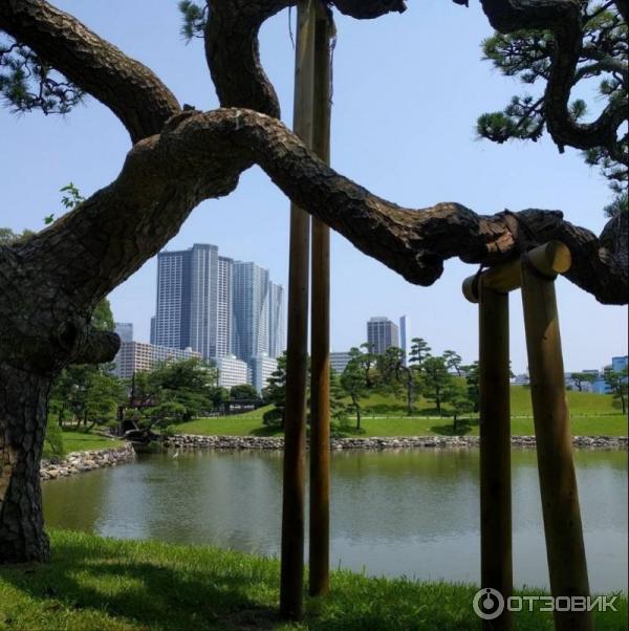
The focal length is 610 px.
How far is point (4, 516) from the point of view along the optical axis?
3113 millimetres

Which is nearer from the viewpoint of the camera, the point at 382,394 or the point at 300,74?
the point at 300,74

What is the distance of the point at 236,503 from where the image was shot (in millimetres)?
10945

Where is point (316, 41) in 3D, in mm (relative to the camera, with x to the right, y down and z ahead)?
(9, -1516, 3381)

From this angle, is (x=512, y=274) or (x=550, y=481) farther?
(x=512, y=274)

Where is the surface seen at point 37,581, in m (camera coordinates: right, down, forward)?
(-1.32, 1.27, 2.92)

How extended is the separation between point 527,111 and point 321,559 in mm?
3527

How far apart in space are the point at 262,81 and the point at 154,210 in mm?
915

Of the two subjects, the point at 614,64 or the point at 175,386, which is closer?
the point at 614,64

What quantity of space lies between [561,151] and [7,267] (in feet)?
10.7

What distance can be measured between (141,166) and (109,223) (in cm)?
51

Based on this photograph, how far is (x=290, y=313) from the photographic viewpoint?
115 inches

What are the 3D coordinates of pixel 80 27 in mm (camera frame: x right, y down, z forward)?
(-1231, -1512, 3213)

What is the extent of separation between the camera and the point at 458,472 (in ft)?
51.4

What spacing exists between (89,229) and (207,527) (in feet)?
20.9

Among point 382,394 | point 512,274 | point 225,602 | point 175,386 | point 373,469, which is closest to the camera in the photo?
point 512,274

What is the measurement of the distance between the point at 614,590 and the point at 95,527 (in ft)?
21.7

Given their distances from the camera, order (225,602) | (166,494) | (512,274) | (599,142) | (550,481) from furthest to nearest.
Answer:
(166,494) > (599,142) > (225,602) > (512,274) > (550,481)

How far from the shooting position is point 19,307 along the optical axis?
316 centimetres

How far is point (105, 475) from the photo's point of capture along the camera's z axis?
1521 centimetres

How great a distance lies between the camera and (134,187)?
306cm

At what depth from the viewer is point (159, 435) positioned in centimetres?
2502

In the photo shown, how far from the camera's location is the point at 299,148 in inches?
89.4
